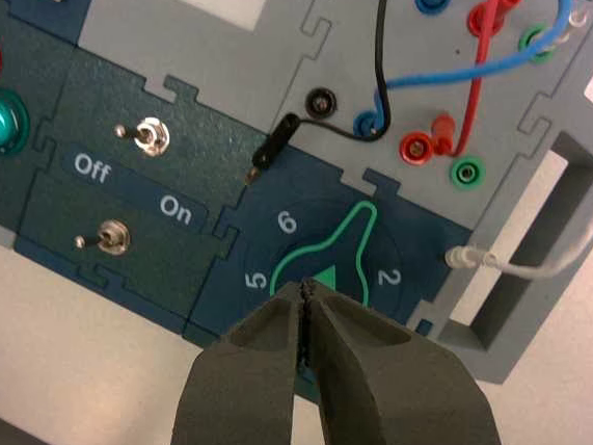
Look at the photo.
1. What's the range from the camera to the knob at 335,263? Use cm.
20.3
2. Quick one: depth of the surface at 573,67? Use cm.
18.0
3. how far between the surface at 91,185 and the knob at 335,263
Use cm.
12.3
